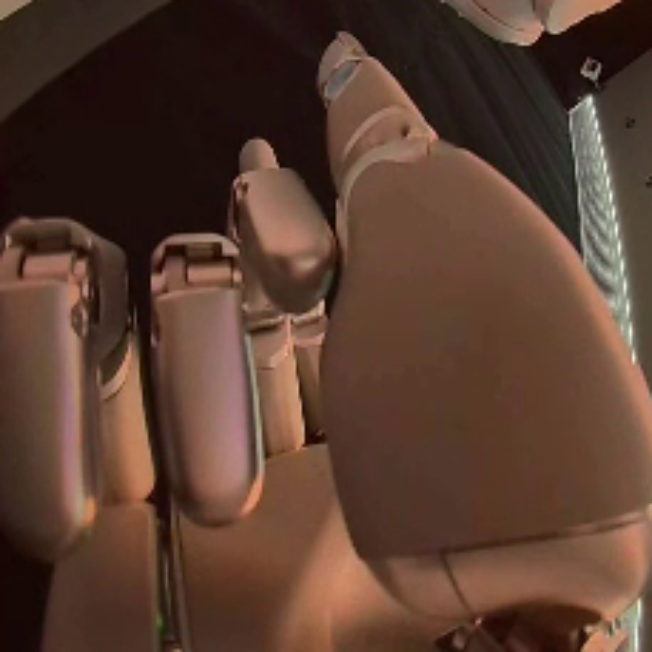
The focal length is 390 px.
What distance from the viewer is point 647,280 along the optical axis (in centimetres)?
139.0

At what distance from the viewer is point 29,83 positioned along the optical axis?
0.246m

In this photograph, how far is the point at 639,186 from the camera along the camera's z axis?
161.0 centimetres

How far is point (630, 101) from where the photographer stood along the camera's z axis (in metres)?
1.874

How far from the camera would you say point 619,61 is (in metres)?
2.004

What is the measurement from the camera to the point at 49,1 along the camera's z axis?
20.1cm

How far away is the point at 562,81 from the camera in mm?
2265

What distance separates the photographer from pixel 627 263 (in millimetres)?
1520
